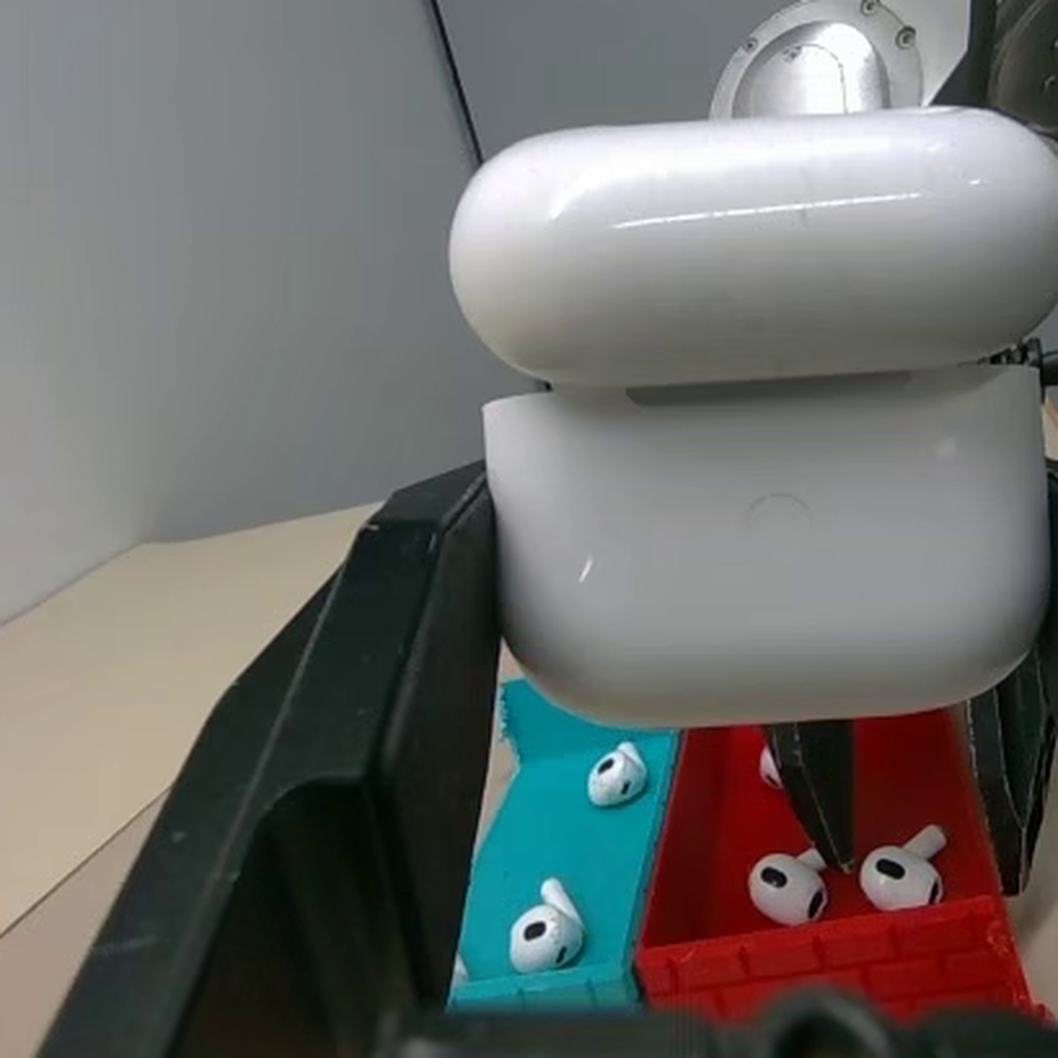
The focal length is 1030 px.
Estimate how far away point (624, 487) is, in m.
0.089
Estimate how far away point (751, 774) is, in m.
0.303
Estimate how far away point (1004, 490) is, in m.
0.087
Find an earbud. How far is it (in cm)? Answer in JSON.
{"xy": [549, 935], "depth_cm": 24.7}
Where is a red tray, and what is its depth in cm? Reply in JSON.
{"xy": [710, 955], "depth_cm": 19.3}
